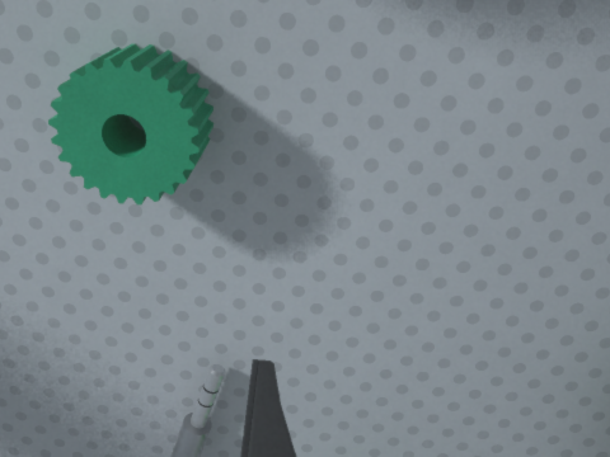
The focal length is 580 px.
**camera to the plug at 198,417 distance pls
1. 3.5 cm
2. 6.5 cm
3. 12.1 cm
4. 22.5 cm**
4. 22.5 cm

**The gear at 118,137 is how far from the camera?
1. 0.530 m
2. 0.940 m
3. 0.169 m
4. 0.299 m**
3. 0.169 m

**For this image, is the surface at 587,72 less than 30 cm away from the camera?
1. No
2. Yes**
2. Yes

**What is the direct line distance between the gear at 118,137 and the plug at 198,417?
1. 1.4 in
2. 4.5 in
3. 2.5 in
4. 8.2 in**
2. 4.5 in

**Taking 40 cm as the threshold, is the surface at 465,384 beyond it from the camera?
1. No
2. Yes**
1. No

